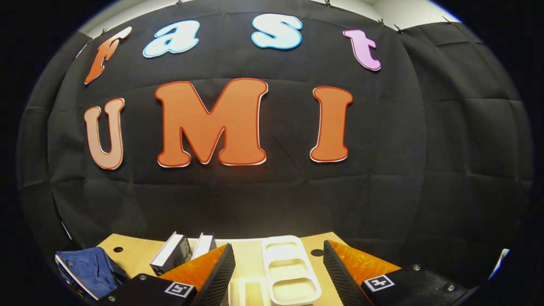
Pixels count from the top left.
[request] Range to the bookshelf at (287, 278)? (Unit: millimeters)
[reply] 285 mm
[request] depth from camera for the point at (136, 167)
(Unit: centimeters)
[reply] 49.0 cm
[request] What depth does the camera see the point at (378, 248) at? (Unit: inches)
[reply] 26.2 in
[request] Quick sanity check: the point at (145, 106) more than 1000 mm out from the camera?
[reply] no
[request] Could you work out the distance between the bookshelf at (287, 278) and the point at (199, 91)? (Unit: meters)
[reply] 0.621 m
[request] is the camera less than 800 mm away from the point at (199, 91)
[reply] yes
